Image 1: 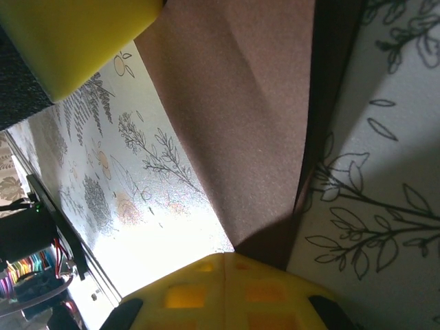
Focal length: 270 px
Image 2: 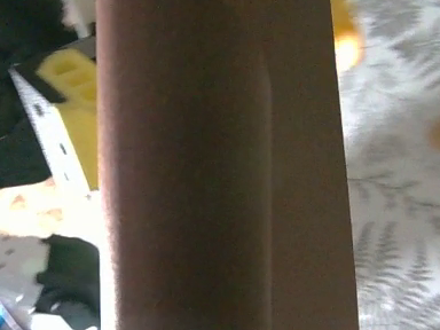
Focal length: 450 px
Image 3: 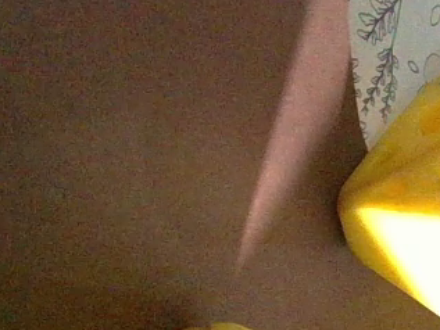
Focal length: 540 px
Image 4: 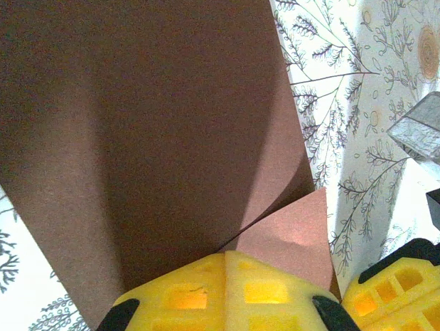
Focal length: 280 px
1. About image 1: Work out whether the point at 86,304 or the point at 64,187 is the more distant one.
the point at 86,304
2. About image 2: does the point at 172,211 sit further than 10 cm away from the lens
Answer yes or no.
no
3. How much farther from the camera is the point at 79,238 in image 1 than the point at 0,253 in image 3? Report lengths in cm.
23.6 cm
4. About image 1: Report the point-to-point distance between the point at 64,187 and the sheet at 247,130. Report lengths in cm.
26.1 cm
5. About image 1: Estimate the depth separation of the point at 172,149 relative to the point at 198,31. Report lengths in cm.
2.9 cm
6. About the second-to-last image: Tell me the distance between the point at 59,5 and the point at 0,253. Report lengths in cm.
3.4 cm
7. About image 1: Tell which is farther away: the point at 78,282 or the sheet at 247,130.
the point at 78,282
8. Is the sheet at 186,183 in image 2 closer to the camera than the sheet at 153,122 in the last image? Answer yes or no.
yes
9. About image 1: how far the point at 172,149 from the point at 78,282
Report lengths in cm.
45.0 cm
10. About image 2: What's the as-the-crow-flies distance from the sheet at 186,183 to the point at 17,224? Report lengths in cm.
81.1 cm
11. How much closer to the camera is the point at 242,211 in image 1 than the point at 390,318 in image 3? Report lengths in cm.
5.2 cm
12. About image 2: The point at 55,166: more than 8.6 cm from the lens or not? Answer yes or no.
yes
